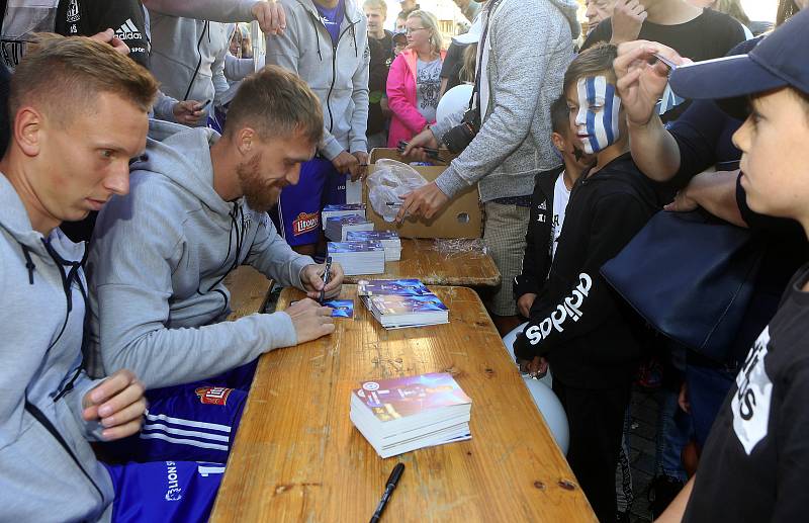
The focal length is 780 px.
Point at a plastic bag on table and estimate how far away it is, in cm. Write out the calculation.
Location: (391, 186)
Edges: (376, 212), (406, 164)
Span in pixels = √((406 − 376)² + (212 − 164)²) = 57 px
Actual span ≈ 17.0 cm
Depth = focal length × actual span ÷ span in pixels = 780 × 17.0 ÷ 57 = 232.6 cm
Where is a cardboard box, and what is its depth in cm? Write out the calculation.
Location: (439, 224)
Edges: (364, 185), (481, 228)
Span in pixels = √((481 − 364)² + (228 − 185)²) = 125 px
Actual span ≈ 37.3 cm
Depth = focal length × actual span ÷ span in pixels = 780 × 37.3 ÷ 125 = 232.8 cm
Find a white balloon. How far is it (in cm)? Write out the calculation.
Location: (550, 412)
Edges: (529, 377), (566, 453)
Span in pixels = √((566 − 529)² + (453 − 377)²) = 85 px
Actual span ≈ 17.7 cm
Depth = focal length × actual span ÷ span in pixels = 780 × 17.7 ÷ 85 = 162.4 cm
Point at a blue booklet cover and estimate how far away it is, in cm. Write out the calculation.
Location: (408, 304)
Edges: (373, 304), (446, 306)
Span in pixels = √((446 − 373)² + (306 − 304)²) = 73 px
Actual span ≈ 15.5 cm
Depth = focal length × actual span ÷ span in pixels = 780 × 15.5 ÷ 73 = 165.6 cm
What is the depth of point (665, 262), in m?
1.349
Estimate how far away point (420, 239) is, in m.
2.320
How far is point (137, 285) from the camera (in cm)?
143.6
